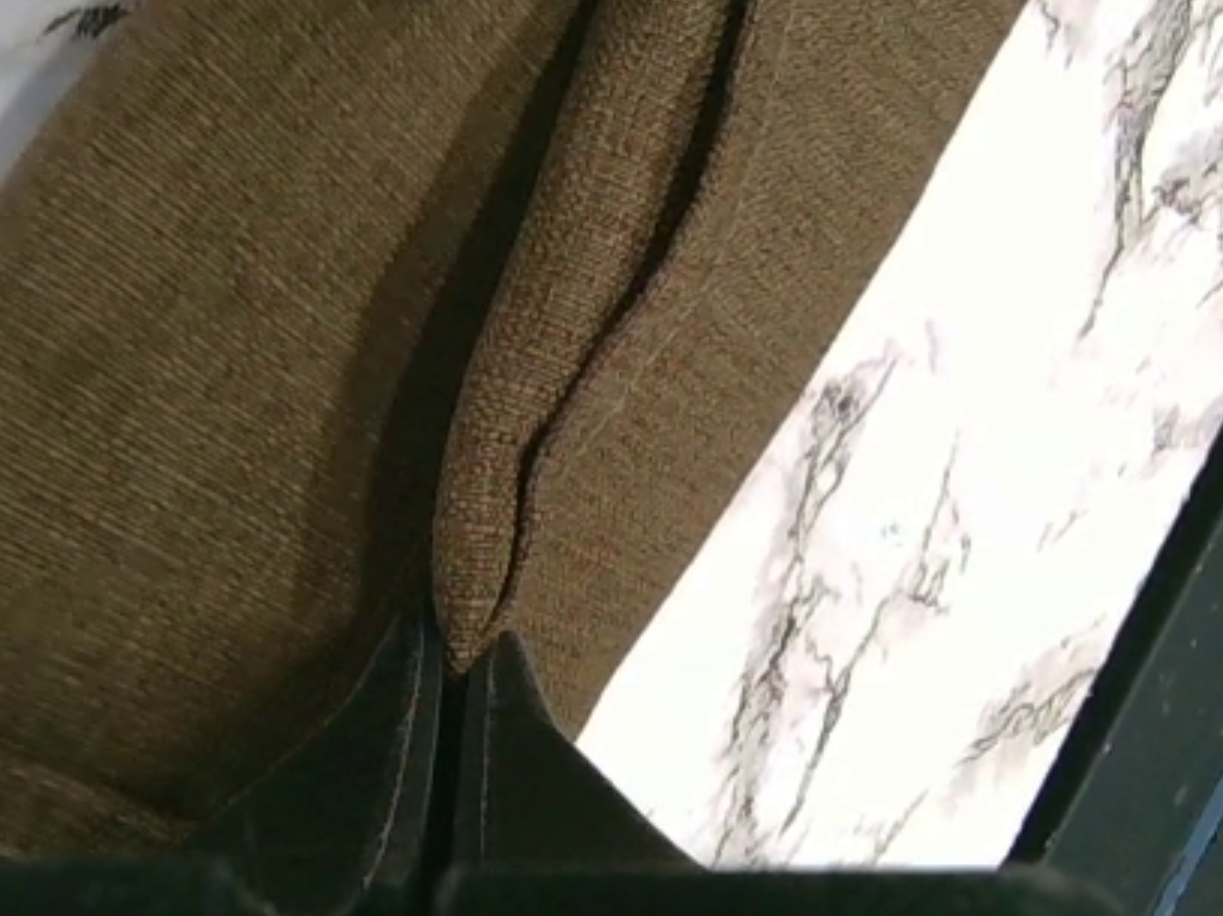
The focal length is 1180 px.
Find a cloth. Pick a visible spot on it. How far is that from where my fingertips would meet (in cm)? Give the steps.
Where the fingertips would meet: at (474, 655), depth ~ 14.9 cm
Cloth: at (374, 295), depth ~ 13.7 cm
Ahead = object depth - fingertip depth = 13.7 - 14.9 = -1.2 cm
Right of the fingertips ~ -1.1 cm
Down from the fingertips ~ -4.3 cm
Straight-line distance = sqrt(ahead**2 + right**2 + down**2) = sqrt((-1.2)**2 + (-1.1)**2 + (-4.3)**2) = 4.6 cm
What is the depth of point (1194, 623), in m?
0.28
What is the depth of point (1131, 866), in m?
0.30
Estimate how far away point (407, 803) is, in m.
0.09
